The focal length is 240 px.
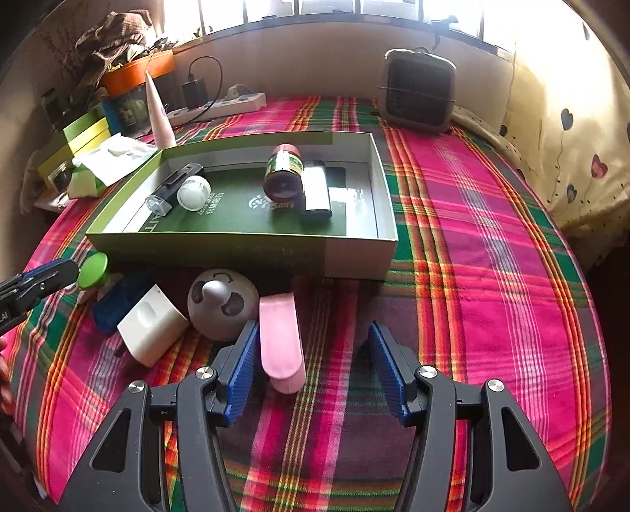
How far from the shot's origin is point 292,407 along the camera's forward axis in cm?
10.2

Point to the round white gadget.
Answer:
[222,305]

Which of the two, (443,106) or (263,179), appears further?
(443,106)

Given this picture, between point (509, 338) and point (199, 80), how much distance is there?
635 mm

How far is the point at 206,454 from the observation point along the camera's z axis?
0.042m

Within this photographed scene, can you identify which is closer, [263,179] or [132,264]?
[132,264]

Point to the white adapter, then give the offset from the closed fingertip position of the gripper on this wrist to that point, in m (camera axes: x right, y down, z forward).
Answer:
(151, 322), offset (-0.090, -0.004, -0.020)

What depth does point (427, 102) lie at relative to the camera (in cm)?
27.2

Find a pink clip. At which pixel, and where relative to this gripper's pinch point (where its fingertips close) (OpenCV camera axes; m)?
(279, 340), offset (-0.016, -0.003, -0.027)

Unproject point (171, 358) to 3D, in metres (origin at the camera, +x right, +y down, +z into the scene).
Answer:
(-0.083, 0.055, 0.117)

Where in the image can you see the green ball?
(91,270)

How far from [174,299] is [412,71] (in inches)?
15.64

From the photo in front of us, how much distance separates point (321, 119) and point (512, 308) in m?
0.348

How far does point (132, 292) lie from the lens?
0.133 metres

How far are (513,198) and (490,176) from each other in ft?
0.150

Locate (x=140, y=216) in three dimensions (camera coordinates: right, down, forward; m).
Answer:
(-0.177, -0.050, 0.199)

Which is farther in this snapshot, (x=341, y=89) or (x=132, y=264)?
(x=341, y=89)

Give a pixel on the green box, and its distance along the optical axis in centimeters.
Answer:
(245, 251), 13.4 centimeters

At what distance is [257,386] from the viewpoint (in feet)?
0.358

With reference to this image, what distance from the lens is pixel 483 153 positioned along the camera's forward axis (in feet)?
0.931

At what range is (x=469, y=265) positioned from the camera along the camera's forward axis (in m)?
0.150

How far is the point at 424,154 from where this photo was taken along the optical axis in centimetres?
25.7
